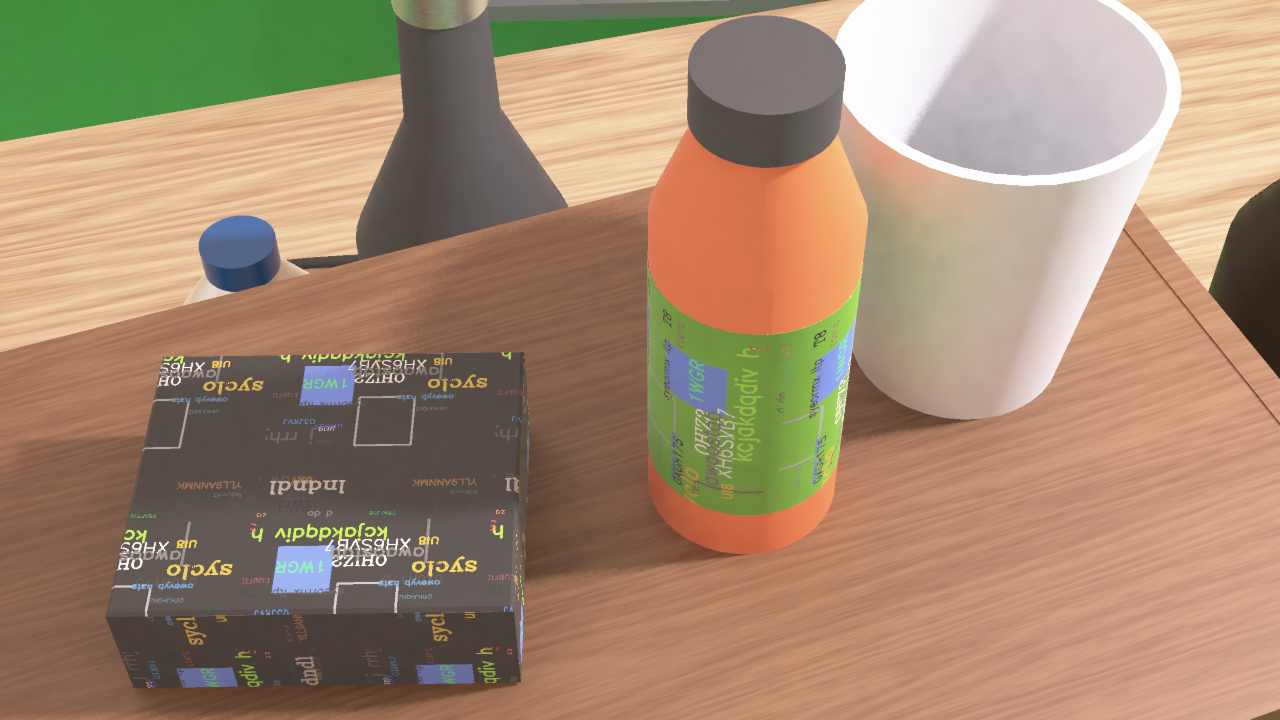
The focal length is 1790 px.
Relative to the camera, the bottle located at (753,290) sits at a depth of 13.9 inches.
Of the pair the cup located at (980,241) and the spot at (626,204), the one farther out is the spot at (626,204).
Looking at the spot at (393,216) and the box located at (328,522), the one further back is the spot at (393,216).
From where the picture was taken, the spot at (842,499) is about 16.9 inches away.
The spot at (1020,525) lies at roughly 16.7 inches from the camera.
